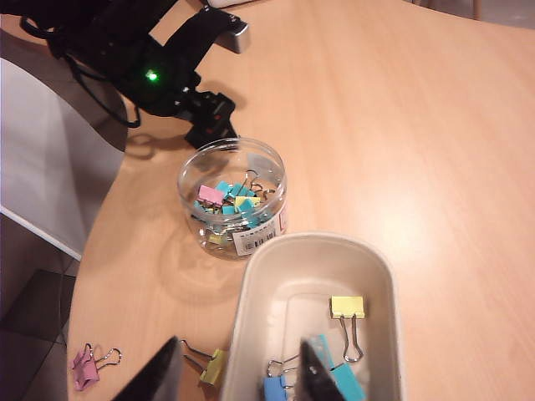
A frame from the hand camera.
To slide the olive-yellow clip at pixel x=212, y=367 toward the pink clip at pixel x=83, y=368, which way should I push it, right or left, from the camera's view?
A. left B. right
=> A
To spot the pink clip at pixel x=83, y=368 near the end of an edge-to-edge sweep of the photo, should the sweep begin at the right or left edge?
A. right B. left
=> A
